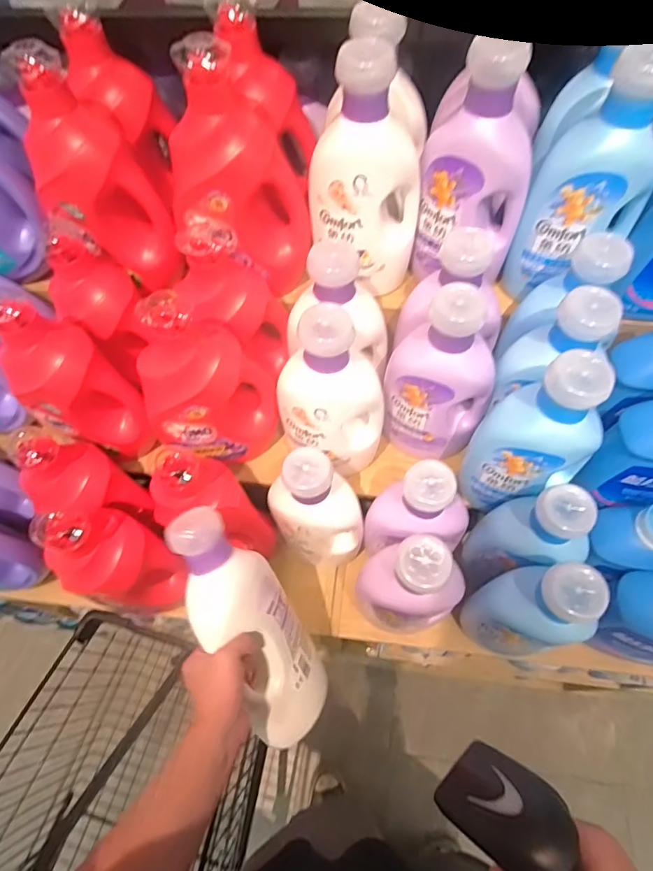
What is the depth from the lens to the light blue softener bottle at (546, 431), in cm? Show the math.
Opposite edges: (461, 495), (614, 374)
Real size across the view ≈ 24.5 cm
Size in pixels = √((614 − 461)² + (495 − 374)²) = 195 px
Focal length ≈ 490 px
Depth = focal length × real size ÷ size in pixels = 490 × 24.5 ÷ 195 = 61.6 cm
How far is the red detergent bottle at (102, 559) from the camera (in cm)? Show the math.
Opposite edges: (40, 540), (186, 573)
Real size across the view ≈ 21.0 cm
Size in pixels = √((186 − 40)² + (573 − 540)²) = 150 px
Depth = focal length × real size ÷ size in pixels = 490 × 21.0 ÷ 150 = 68.6 cm
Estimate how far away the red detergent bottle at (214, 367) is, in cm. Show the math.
Opposite edges: (171, 290), (171, 445)
Real size across the view ≈ 21.7 cm
Size in pixels = 445 − 290 = 155 px
Depth = focal length × real size ÷ size in pixels = 490 × 21.7 ÷ 155 = 68.6 cm
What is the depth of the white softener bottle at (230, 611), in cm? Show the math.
Opposite edges: (184, 512), (306, 734)
Real size across the view ≈ 31.4 cm
Size in pixels = √((306 − 184)² + (734 − 512)²) = 253 px
Depth = focal length × real size ÷ size in pixels = 490 × 31.4 ÷ 253 = 60.8 cm
